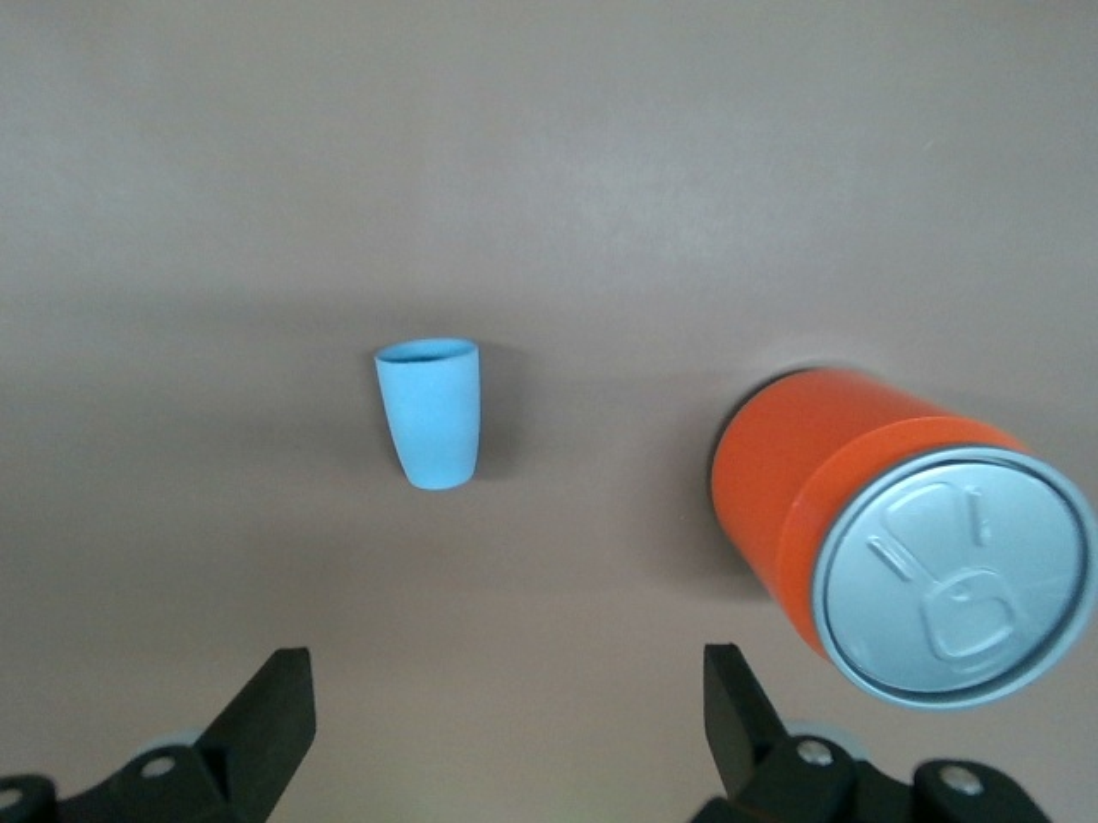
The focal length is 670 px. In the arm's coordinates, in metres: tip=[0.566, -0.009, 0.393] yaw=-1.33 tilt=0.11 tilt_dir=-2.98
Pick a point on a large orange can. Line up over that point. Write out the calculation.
Large orange can: at (856, 532)
Going straight down, the gripper lands at: (538, 380)
Offset right in the picture ≈ 0.179 m
Offset up in the picture ≈ -0.053 m
Picture right, in the arm's axes = (cos(yaw), sin(yaw)) = (cos(-1.33), sin(-1.33)) = (0.238, -0.971)
Picture up, in the arm's axes = (-sin(yaw), cos(yaw)) = (0.971, 0.238)
Move = offset right × picture right + offset up × picture up = 0.179 × (0.238, -0.971) + (-0.053) × (0.971, 0.238) = (-0.009, -0.186) m
New position = tip + move = (0.566, -0.009) + (-0.009, -0.186) = (0.557, -0.195) m
Distance to move = √((-0.009)² + (-0.186)²) = 0.186 m
Lined up before moving (within 0.02 m)? 0.186 ≥ 0.02, so no
